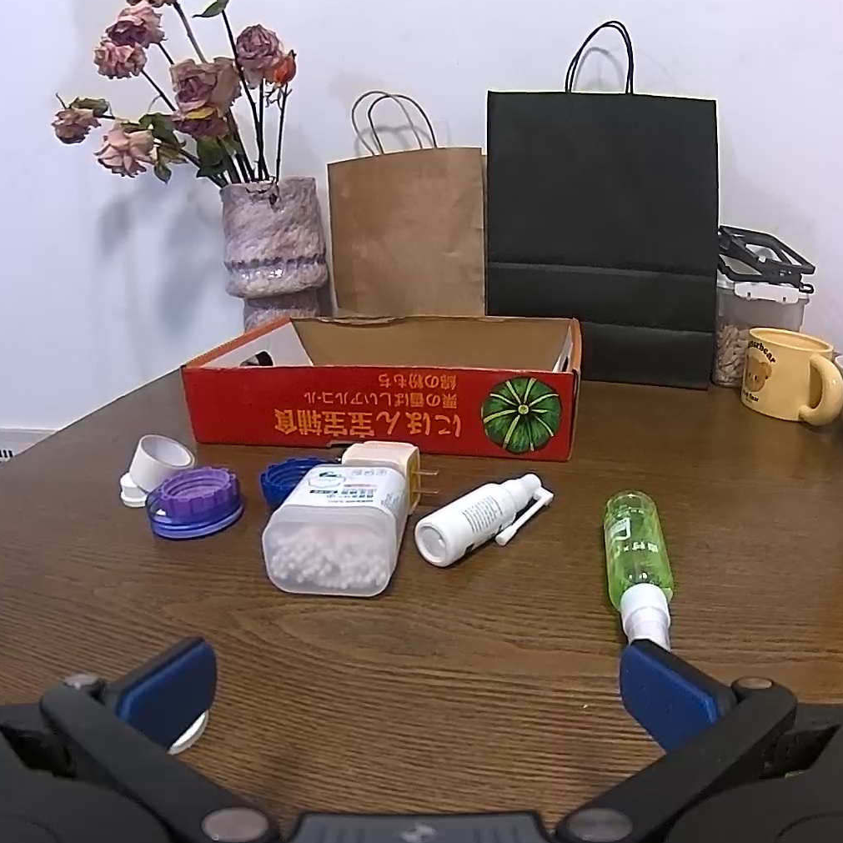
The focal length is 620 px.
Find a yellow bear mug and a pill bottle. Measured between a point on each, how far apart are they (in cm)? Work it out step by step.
Yellow bear mug: pixel (791, 371), depth ≈ 51.7 cm
Pill bottle: pixel (333, 540), depth ≈ 30.5 cm
Offset in the image plane ≈ 42.9 cm
Depth offset = 51.7 - 30.5 = 21.2 cm
Distance = √(offset in the image plane² + depth offset²) = √(42.9² + 21.2²) = 47.9 cm
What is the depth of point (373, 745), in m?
0.225
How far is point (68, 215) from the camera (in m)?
0.869
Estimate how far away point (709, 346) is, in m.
0.606
